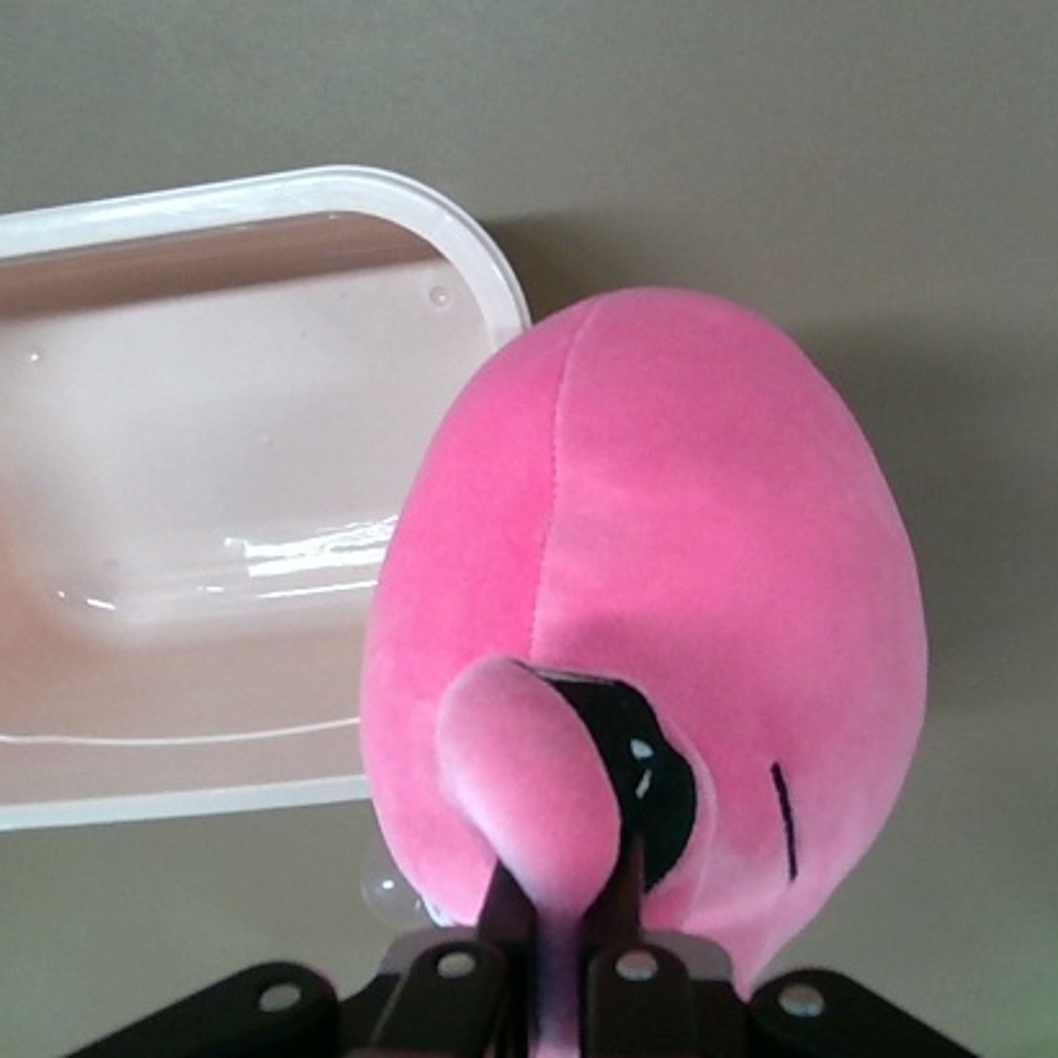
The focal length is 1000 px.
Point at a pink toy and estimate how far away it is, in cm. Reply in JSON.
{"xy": [652, 508], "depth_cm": 20.9}
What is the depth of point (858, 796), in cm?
22.0
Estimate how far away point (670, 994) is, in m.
0.11
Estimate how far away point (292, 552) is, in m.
0.52
